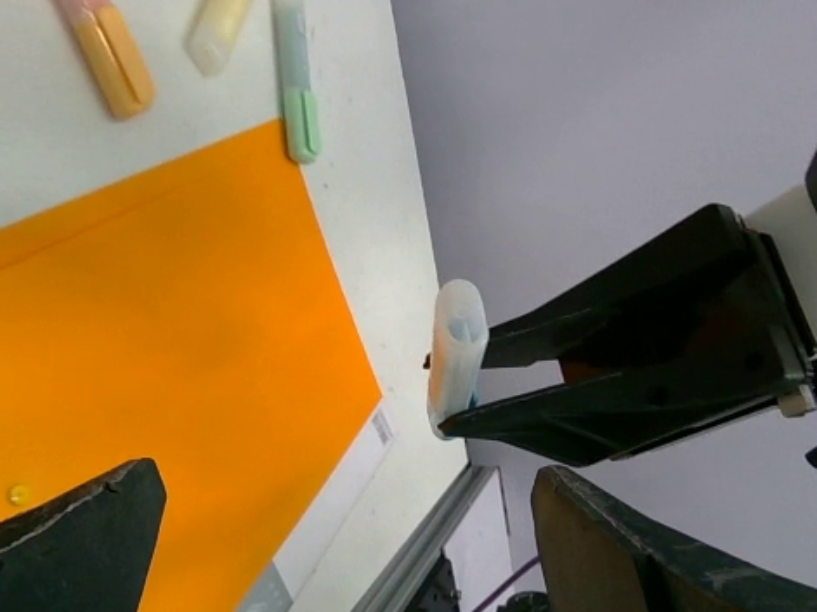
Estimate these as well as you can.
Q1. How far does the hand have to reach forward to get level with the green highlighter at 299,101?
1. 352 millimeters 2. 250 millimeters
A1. 1

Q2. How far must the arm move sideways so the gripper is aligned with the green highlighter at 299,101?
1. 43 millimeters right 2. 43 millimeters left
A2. 2

